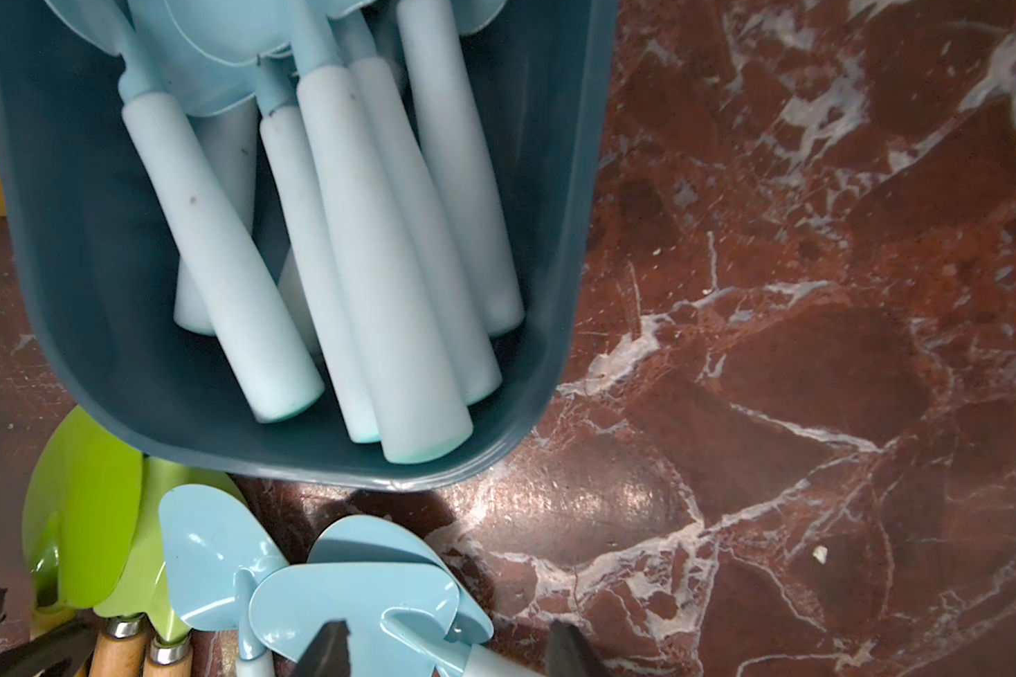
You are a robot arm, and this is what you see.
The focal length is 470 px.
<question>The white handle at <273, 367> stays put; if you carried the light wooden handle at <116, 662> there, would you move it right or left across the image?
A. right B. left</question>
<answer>A. right</answer>
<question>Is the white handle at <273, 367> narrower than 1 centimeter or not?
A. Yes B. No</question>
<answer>B. No</answer>
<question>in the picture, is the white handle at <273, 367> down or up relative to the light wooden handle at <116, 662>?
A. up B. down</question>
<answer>A. up</answer>
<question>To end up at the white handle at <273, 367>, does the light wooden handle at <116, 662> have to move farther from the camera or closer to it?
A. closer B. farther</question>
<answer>A. closer</answer>
